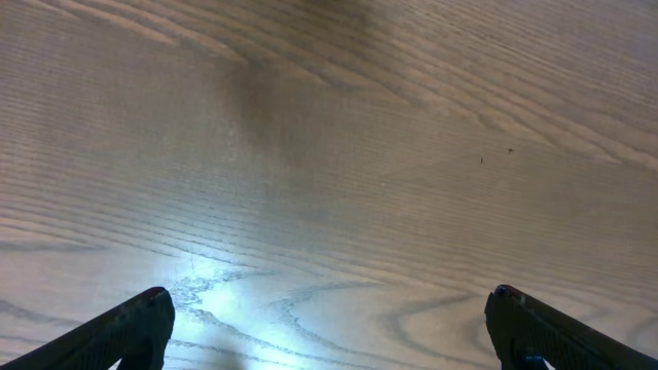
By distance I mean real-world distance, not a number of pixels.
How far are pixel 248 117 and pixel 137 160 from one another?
10.0 centimetres

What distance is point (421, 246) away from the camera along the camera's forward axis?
346 mm

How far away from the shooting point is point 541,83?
1.219ft

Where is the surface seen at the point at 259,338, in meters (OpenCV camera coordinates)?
(-0.068, 0.144, 0.312)

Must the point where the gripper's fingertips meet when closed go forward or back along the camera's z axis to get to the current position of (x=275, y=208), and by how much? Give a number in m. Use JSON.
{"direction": "forward", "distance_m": 0.214}

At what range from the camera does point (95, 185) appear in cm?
27.4

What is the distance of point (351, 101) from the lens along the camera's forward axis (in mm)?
322

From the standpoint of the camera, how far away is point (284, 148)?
30.9 centimetres

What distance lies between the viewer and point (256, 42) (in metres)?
0.30

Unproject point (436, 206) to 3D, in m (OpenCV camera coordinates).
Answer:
(0.109, 0.021, 0.348)

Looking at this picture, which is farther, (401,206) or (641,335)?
(641,335)

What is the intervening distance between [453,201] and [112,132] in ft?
1.07

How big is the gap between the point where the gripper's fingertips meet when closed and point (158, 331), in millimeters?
46

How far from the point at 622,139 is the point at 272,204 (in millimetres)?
426

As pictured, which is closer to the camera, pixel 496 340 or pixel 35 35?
pixel 496 340

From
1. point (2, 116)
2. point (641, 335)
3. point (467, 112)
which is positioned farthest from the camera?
point (641, 335)

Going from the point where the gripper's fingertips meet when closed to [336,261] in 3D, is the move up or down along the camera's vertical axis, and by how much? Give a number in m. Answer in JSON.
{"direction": "down", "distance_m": 0.040}

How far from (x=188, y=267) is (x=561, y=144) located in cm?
42.0

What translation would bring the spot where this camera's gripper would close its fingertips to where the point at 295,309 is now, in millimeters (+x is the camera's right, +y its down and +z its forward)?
(-34, 85, 223)

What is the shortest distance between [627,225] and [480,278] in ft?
0.71

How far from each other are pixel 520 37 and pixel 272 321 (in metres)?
0.39

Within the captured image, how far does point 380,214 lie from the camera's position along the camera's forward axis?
1.097 feet

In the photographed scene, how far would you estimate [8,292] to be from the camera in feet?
0.86

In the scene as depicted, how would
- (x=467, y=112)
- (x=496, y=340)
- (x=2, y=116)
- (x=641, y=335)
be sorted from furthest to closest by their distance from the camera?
(x=641, y=335) > (x=467, y=112) > (x=2, y=116) > (x=496, y=340)

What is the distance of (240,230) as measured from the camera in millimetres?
303

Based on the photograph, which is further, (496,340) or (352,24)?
(352,24)

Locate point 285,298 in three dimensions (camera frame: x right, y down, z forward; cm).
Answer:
(-4.4, 10.7, 31.6)
